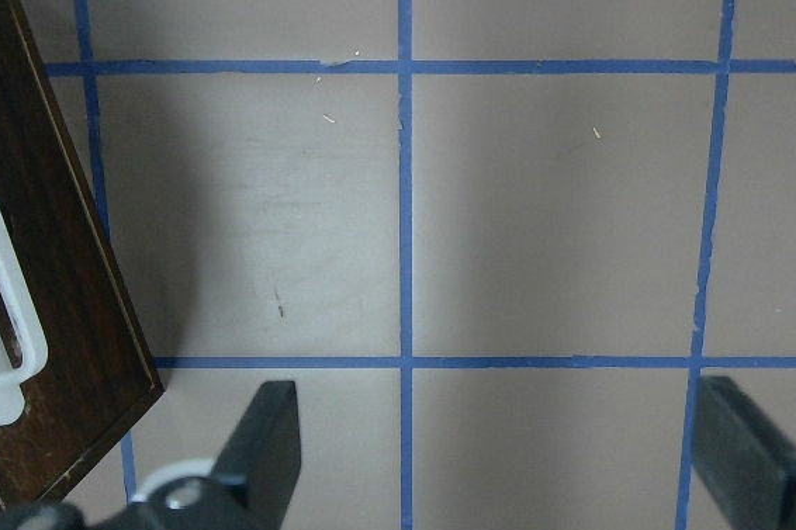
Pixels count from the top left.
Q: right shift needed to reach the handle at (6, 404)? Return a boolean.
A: False
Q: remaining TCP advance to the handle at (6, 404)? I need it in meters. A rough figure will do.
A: 0.18 m.
